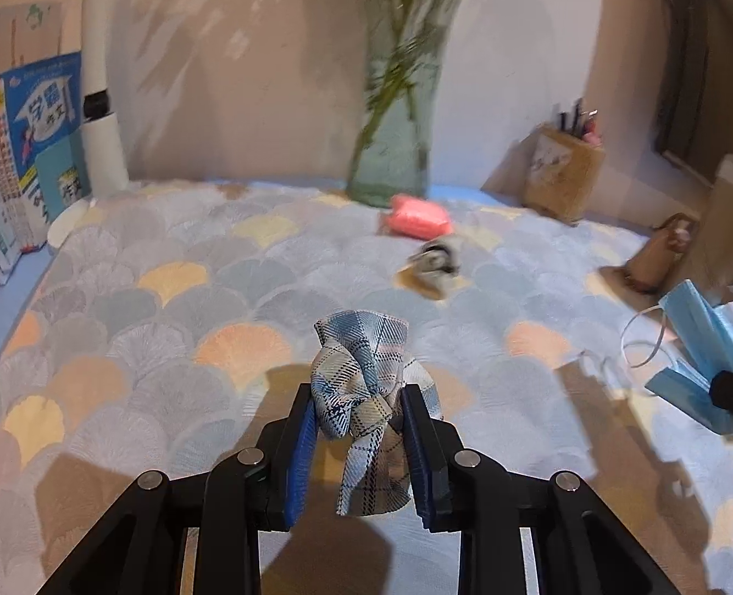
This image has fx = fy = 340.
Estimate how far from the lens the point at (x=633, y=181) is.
45 centimeters
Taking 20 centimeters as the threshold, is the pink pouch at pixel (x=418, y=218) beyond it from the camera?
yep
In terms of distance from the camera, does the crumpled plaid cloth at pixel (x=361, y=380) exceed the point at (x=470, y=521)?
yep
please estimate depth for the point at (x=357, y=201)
35 centimeters
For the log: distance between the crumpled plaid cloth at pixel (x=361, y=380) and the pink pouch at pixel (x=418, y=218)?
20 centimeters
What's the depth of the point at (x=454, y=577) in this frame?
10 centimeters
